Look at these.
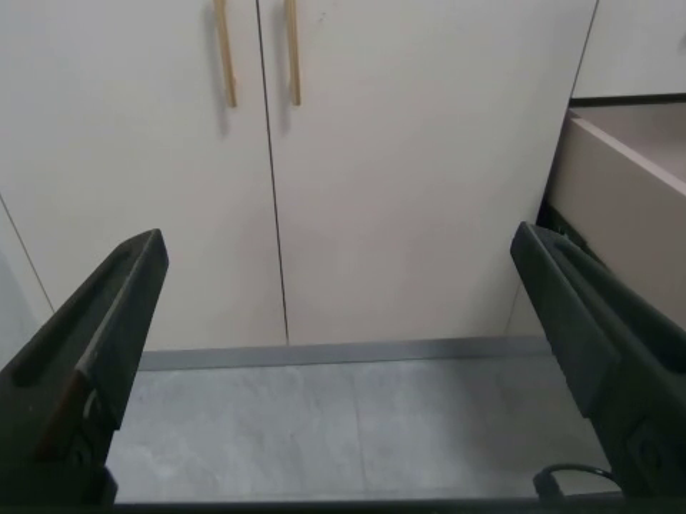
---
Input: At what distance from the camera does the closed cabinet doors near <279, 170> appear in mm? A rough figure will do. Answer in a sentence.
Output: From the lens, the closed cabinet doors near <279, 170> are about 660 millimeters away.
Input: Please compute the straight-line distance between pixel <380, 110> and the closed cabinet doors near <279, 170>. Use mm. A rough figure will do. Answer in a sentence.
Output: The segment joining pixel <380, 110> and the closed cabinet doors near <279, 170> has a length of 162 millimeters.
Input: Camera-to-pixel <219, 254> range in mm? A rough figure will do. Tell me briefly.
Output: The image puts pixel <219, 254> at a depth of 734 millimeters.
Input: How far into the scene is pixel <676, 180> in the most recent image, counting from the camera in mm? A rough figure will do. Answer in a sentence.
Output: In camera coordinates, pixel <676, 180> in the most recent image has a depth of 519 millimeters.
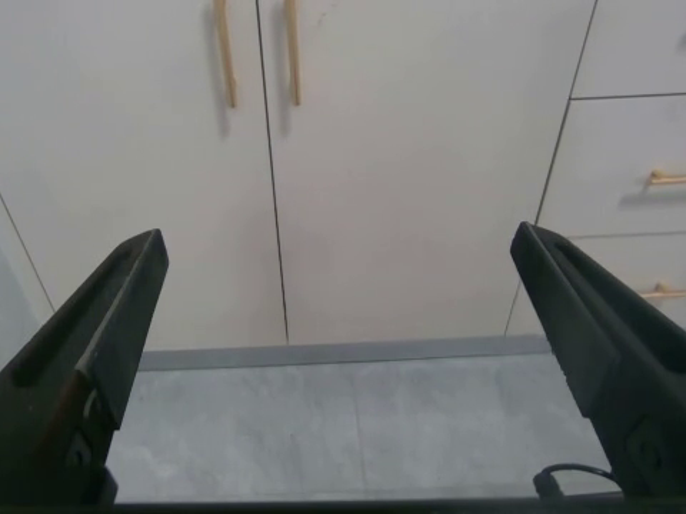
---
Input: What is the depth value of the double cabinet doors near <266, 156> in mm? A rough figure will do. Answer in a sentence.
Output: The camera is separated from the double cabinet doors near <266, 156> by 644 millimeters.
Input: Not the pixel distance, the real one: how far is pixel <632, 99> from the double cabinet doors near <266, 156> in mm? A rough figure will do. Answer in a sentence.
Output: The Euclidean distance from pixel <632, 99> to the double cabinet doors near <266, 156> measures 502 millimeters.
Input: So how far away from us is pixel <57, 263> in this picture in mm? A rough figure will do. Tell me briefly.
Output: From the lens, pixel <57, 263> is about 712 millimeters away.
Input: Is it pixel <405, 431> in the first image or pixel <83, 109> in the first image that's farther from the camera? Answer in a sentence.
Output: Of pixel <405, 431> in the first image and pixel <83, 109> in the first image, the more distant from the viewpoint is pixel <405, 431> in the first image.
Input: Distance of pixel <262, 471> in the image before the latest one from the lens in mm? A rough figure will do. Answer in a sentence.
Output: Pixel <262, 471> in the image before the latest one sits 771 millimeters from the camera.
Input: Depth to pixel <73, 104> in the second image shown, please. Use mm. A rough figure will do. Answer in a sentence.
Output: Pixel <73, 104> in the second image shown is at a depth of 576 millimeters.
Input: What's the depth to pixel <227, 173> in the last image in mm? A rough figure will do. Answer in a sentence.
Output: Seen from the camera, pixel <227, 173> in the last image lies at a depth of 653 millimeters.
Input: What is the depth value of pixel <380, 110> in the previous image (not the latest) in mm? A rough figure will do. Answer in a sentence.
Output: The z-distance from the camera to pixel <380, 110> in the previous image (not the latest) is 624 millimeters.
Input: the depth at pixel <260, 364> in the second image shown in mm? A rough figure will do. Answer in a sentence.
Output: The camera sees pixel <260, 364> in the second image shown at a depth of 952 millimeters.
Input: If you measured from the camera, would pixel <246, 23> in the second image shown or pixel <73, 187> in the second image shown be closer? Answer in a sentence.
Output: Of pixel <246, 23> in the second image shown and pixel <73, 187> in the second image shown, nearest the camera position is pixel <246, 23> in the second image shown.
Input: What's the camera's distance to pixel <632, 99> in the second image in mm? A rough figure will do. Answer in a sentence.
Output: The distance between the lens and pixel <632, 99> in the second image is 651 millimeters.
